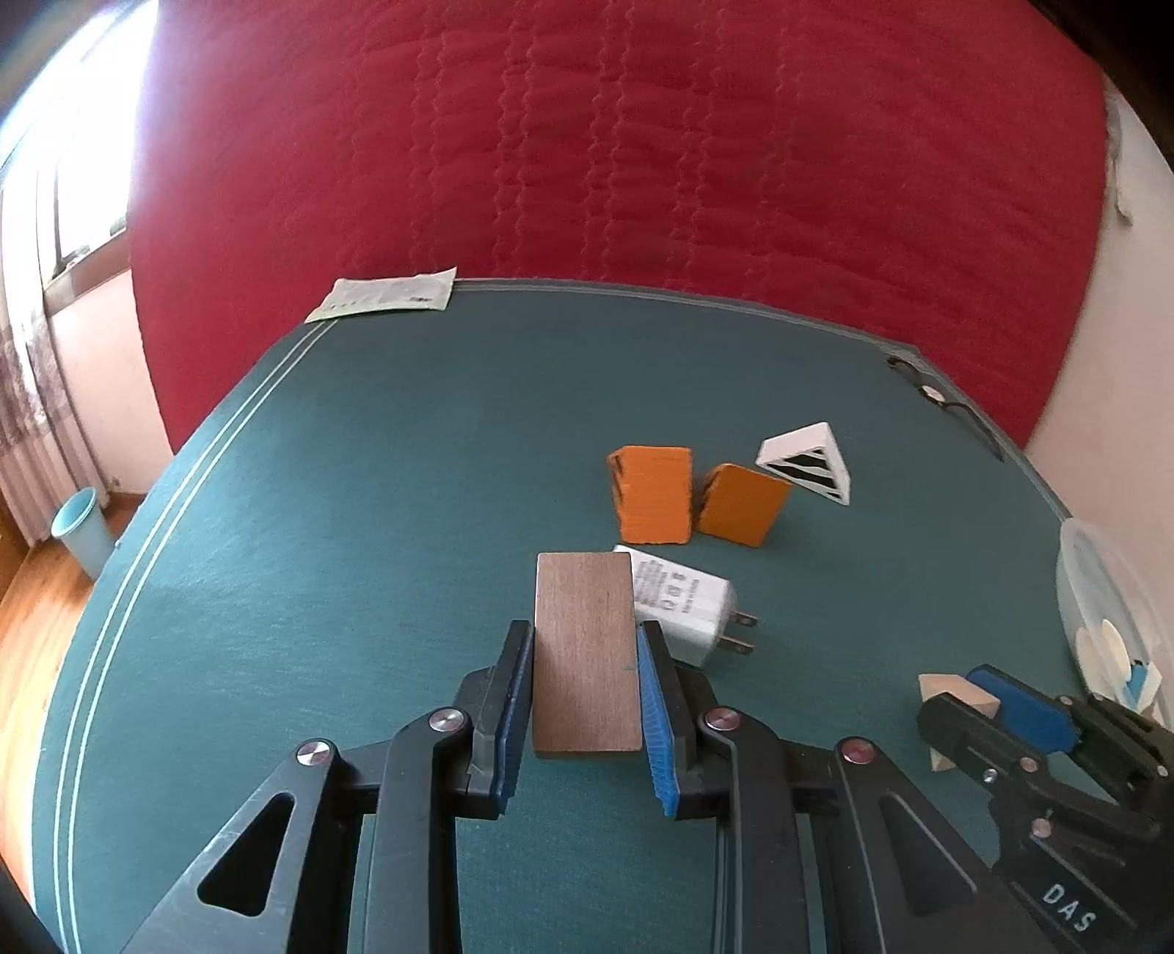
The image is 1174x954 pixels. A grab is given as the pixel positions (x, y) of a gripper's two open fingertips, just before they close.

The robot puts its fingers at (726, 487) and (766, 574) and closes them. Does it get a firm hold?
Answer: Yes

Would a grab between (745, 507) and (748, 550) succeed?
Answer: Yes

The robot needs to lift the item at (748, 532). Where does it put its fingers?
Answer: [[657, 496], [805, 545]]

